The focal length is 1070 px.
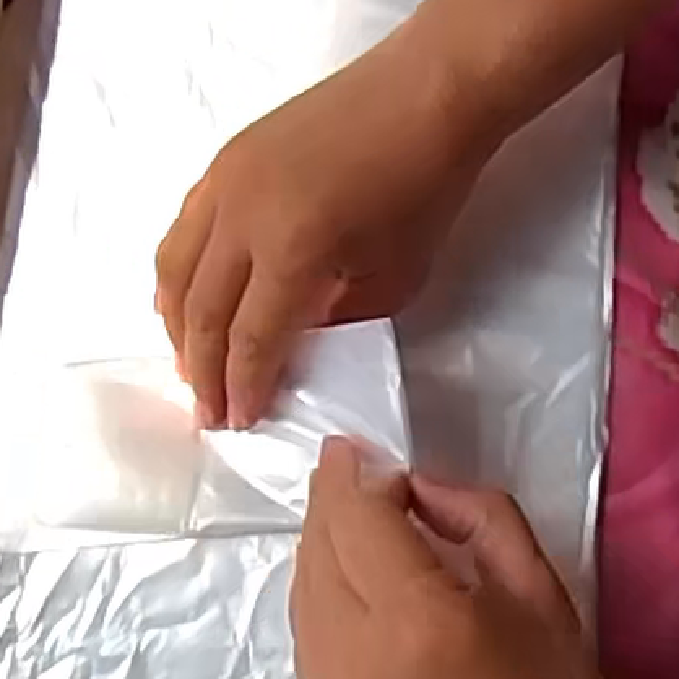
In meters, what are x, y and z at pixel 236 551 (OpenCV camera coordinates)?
(-0.034, 0.069, 0.357)

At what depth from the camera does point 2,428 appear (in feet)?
1.19

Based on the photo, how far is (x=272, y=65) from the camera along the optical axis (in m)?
0.39

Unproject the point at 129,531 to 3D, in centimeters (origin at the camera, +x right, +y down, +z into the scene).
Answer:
(-6.9, 6.2, 35.6)

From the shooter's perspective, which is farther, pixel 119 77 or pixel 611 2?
pixel 119 77

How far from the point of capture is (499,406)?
359mm

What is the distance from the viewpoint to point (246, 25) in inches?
15.58

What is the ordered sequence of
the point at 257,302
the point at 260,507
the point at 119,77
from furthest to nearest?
the point at 119,77
the point at 260,507
the point at 257,302

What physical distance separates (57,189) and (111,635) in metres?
0.15

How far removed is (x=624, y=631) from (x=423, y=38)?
198 mm

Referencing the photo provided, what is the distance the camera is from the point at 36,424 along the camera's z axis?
36.2 cm

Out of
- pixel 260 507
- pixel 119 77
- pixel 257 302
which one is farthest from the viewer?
pixel 119 77

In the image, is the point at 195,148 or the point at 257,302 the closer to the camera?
the point at 257,302

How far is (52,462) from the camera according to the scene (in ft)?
1.18

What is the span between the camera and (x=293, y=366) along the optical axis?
1.113 feet

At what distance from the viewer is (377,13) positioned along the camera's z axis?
0.39m

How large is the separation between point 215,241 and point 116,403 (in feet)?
0.25

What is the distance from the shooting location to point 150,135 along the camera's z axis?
0.39 m

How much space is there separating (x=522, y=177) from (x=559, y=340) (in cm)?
6.1

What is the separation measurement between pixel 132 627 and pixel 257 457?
6.7cm

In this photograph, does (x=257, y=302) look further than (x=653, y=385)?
No

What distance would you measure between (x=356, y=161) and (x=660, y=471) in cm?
14.7

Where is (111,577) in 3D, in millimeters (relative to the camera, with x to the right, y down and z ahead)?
(-74, 77, 355)
